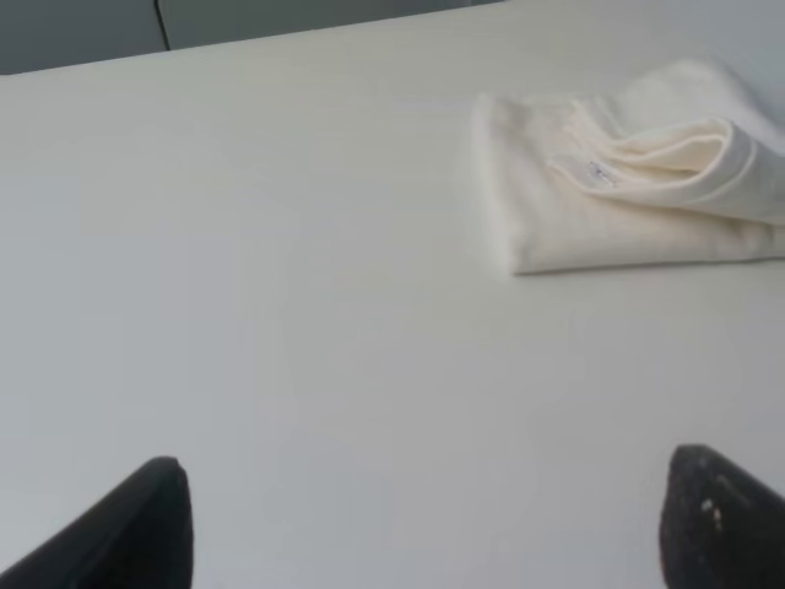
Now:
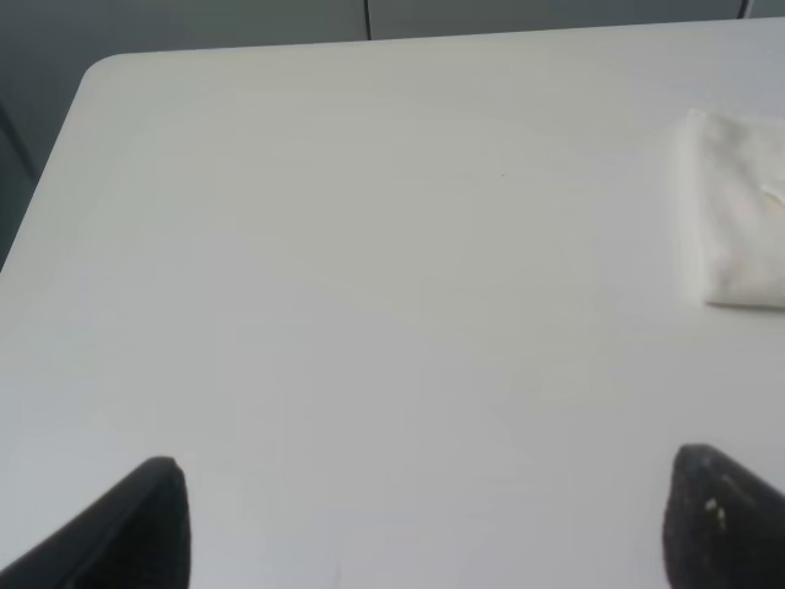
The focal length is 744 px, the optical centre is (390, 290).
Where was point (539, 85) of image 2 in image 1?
[342, 84]
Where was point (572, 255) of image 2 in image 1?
[394, 247]
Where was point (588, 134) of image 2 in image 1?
[393, 128]
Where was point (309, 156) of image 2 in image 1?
[125, 180]
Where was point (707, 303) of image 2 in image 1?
[514, 274]
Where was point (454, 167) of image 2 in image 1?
[273, 175]
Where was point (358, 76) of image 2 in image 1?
[163, 90]
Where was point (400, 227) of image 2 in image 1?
[229, 242]
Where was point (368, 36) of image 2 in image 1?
[166, 45]
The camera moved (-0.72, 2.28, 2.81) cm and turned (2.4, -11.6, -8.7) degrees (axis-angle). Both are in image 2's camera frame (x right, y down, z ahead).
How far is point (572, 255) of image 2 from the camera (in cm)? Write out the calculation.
Match in image 1: (394, 247)
Lens distortion: small
With the camera's turn undone = (394, 247) rotated by (-2.4, 11.6, 8.7) degrees = (550, 290)
Shift in y = 290 - 255 = 35 px
Pixels from centre = 290 - 290 = 0 px
Depth = (focal length * move down - pixels from centre * move ahead) / shift = (744 * 2.28 - 0 * 2.81) / 35 = (1696.32 - 0) / 35 = 1696.32 / 35 = 48.5 cm
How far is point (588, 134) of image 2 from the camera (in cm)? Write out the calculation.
Match in image 1: (393, 128)
Lens distortion: small
With the camera's turn undone = (393, 128) rotated by (-2.4, 11.6, 8.7) degrees = (567, 171)
Shift in y = 171 - 134 = 37 px
Pixels from centre = 171 - 290 = -119 px
Depth = (focal length * move down - pixels from centre * move ahead) / shift = (744 * 2.28 - (-119) * 2.81) / 37 = (1696.32 - (-334.39)) / 37 = 2030.71 / 37 = 54.9 cm
